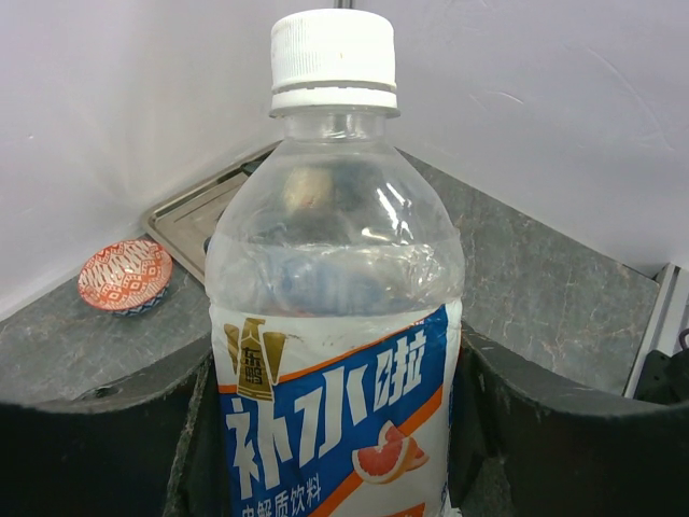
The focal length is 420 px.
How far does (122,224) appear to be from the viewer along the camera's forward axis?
672 millimetres

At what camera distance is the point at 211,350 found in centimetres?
10.0

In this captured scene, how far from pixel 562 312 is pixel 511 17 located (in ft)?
1.53

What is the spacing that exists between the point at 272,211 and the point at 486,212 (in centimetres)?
73.8

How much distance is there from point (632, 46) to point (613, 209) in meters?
0.26

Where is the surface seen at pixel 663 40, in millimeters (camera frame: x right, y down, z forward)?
(419, -294, 559)

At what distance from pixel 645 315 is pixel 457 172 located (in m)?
0.41

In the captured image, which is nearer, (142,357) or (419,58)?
(142,357)

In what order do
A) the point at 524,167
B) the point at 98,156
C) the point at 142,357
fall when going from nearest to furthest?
the point at 142,357 → the point at 98,156 → the point at 524,167

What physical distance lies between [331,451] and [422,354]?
2.8cm

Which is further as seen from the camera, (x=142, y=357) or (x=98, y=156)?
(x=98, y=156)

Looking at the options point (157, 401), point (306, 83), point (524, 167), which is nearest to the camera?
point (157, 401)

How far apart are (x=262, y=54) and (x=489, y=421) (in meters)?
0.77

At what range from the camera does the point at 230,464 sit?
9.5cm

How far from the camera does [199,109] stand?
681 mm

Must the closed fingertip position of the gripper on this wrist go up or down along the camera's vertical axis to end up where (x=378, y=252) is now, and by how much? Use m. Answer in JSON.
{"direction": "up", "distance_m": 0.020}

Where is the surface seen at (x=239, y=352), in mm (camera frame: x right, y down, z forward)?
(-23, 19, 87)

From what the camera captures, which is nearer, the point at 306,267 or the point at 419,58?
the point at 306,267

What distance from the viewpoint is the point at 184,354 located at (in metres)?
0.10

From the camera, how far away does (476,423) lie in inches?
3.87

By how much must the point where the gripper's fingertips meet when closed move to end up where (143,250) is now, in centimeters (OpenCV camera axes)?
(-29.3, -3.2, 44.7)

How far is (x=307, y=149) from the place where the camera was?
97 mm

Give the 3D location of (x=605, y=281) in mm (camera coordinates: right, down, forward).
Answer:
(419, 35, 688)

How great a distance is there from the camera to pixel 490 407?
8.9cm

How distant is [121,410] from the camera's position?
6.0cm

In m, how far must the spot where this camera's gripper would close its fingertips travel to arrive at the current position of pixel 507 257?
0.61

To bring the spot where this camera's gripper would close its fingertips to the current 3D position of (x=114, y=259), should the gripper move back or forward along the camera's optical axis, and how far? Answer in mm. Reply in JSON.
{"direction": "forward", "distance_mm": 438}
